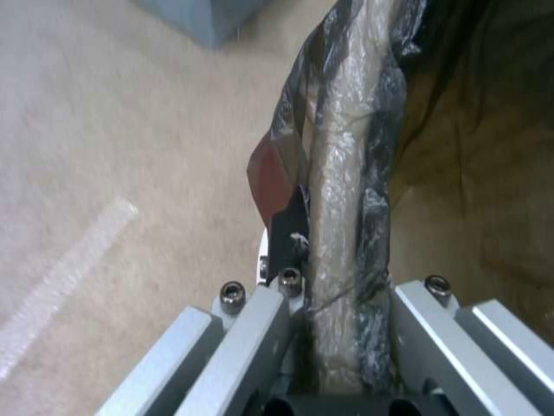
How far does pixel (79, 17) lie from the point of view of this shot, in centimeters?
63.6 centimetres.
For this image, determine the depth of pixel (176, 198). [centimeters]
48.3 centimetres.
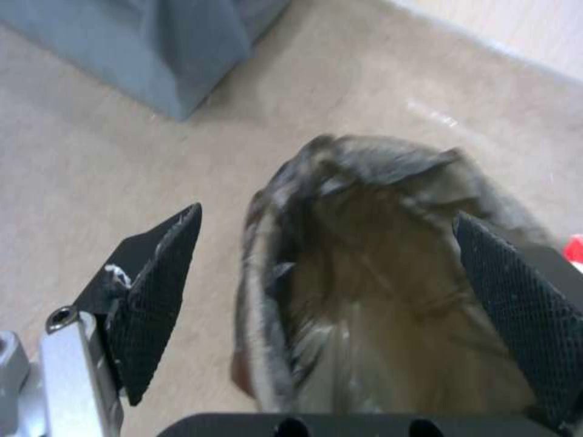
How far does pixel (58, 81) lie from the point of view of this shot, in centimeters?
60.3 centimetres.
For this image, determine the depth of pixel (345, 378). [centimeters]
41.7 centimetres.
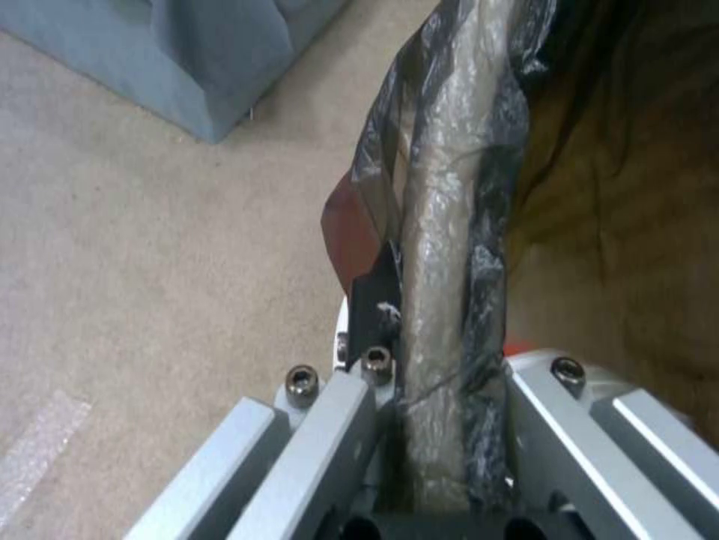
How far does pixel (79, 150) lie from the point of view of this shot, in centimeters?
56.2 centimetres.
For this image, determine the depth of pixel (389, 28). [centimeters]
81.9 centimetres.
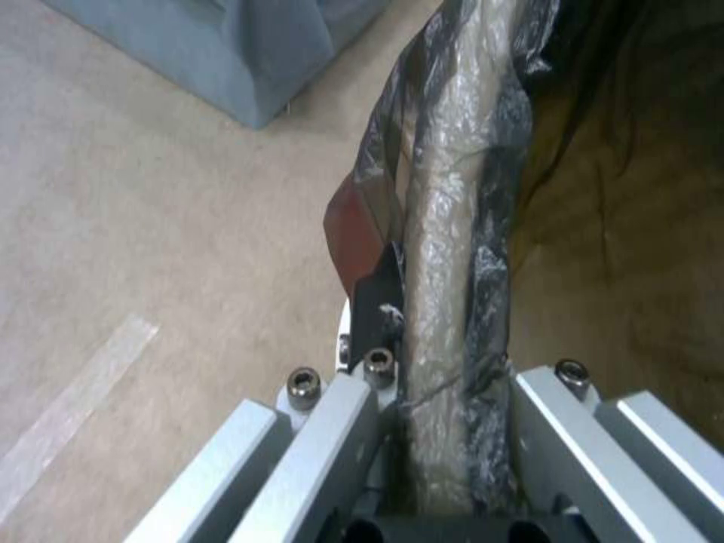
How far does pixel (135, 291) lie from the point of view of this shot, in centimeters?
50.4 centimetres.
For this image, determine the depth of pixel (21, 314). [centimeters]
46.3 centimetres.
